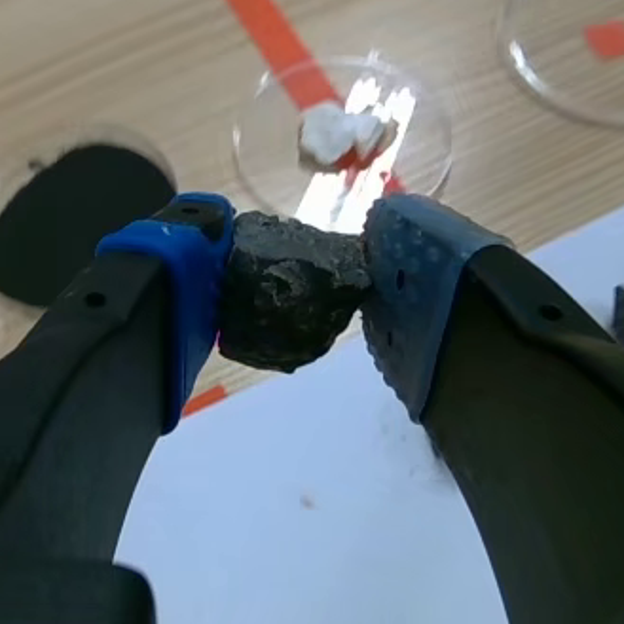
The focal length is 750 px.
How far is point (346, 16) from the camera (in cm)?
35.3
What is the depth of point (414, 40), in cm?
34.2
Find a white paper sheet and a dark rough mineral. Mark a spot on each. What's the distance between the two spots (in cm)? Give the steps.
White paper sheet: at (298, 528), depth ≈ 24.7 cm
Dark rough mineral: at (294, 287), depth ≈ 11.7 cm
Offset in the image plane ≈ 9.3 cm
Depth offset = 24.7 - 11.7 = 13.0 cm
Distance = sqrt(offset in the image plane^2 + depth offset^2) = sqrt(9.3^2 + 13.0^2) = 16.0 cm
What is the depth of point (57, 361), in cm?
8.4
